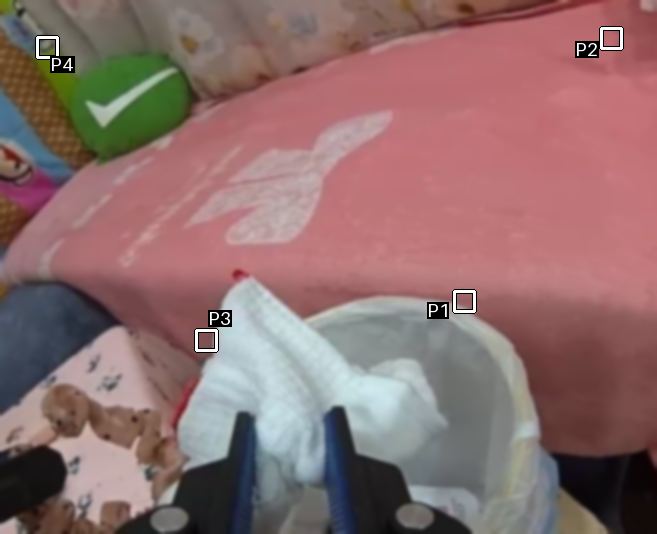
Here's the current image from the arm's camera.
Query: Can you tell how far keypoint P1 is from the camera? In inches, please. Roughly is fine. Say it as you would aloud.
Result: Thirteen inches
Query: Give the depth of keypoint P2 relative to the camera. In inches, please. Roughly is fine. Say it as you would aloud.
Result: Twenty inches
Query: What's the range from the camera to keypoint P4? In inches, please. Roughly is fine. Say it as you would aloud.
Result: Forty-three inches
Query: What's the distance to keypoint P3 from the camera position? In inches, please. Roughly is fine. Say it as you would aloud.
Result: Twenty-four inches
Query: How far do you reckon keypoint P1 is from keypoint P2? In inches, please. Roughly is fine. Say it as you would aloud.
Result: Nineteen inches
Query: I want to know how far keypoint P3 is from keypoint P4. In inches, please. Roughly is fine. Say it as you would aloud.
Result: Forty-three inches
